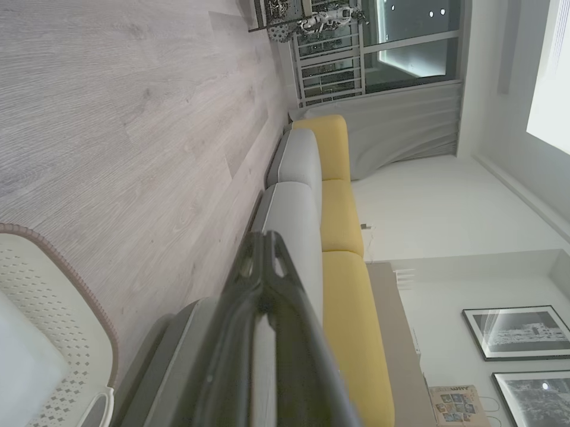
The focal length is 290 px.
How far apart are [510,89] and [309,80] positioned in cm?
236.2

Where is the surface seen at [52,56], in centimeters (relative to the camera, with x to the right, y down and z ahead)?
(-45.8, -31.1, 52.3)

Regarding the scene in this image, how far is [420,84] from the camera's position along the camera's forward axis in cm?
377.2

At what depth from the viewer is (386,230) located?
9.518 ft

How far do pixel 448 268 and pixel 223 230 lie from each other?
212.3cm

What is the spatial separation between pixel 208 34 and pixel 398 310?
201.8cm

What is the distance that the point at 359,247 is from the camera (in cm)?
234.1

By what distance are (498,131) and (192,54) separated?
3.834m

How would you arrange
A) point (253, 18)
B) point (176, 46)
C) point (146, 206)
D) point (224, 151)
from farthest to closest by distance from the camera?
point (253, 18)
point (224, 151)
point (176, 46)
point (146, 206)

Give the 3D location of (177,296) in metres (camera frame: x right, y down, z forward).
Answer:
(-0.337, 0.261, 0.901)

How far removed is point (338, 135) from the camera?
121.57 inches

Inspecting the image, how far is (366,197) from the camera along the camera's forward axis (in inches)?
138.81

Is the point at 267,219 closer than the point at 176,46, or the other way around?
the point at 176,46

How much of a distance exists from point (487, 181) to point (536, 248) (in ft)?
3.930

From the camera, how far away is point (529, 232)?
101.56 inches

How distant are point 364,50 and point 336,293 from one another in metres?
3.261

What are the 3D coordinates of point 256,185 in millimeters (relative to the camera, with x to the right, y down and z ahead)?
(-197, -187, 1933)

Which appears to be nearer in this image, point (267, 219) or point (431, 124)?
point (267, 219)

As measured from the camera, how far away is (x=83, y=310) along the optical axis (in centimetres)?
40.9

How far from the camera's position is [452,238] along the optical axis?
267.2 centimetres

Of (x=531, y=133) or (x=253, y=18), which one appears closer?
(x=253, y=18)

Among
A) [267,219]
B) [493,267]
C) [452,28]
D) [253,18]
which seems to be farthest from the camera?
[452,28]

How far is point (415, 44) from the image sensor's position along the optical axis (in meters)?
3.633
